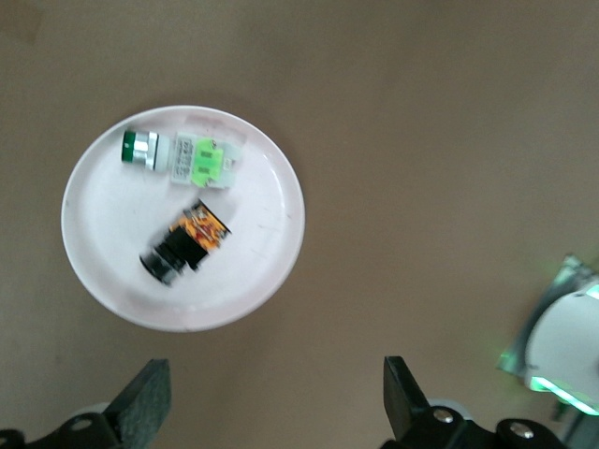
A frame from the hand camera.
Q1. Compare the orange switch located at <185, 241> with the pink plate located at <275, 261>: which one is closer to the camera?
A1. The orange switch

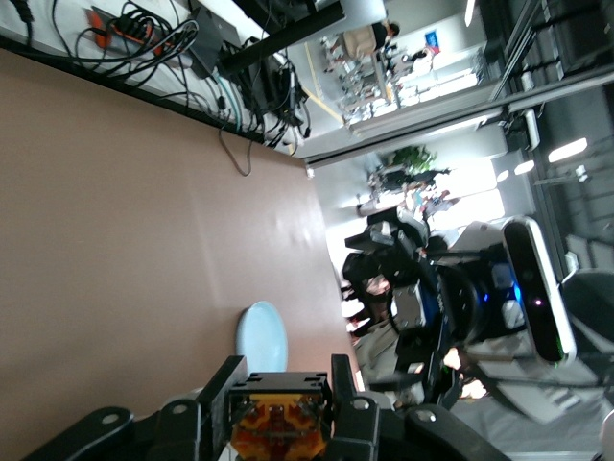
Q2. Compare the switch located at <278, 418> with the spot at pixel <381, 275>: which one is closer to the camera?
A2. The switch located at <278, 418>

